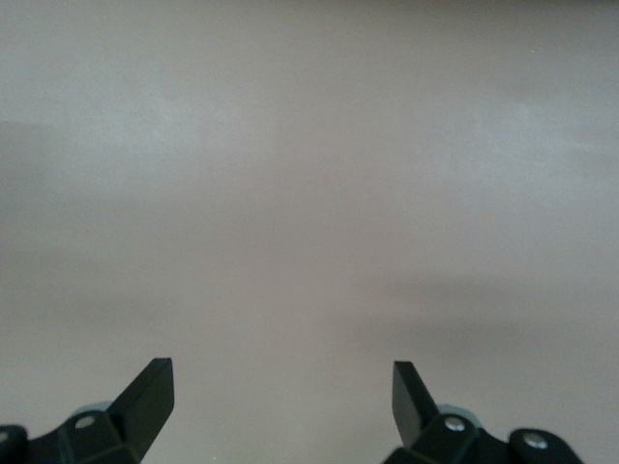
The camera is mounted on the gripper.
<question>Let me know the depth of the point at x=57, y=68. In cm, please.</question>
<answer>54.1</answer>
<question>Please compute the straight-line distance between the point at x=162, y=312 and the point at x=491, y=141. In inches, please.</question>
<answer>22.6</answer>
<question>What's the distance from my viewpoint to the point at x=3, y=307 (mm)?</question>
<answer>585</answer>
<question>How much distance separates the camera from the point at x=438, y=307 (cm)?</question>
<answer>59.5</answer>
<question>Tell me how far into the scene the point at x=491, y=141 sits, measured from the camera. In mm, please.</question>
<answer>564</answer>
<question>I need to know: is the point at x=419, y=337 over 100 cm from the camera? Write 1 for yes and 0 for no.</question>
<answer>0</answer>
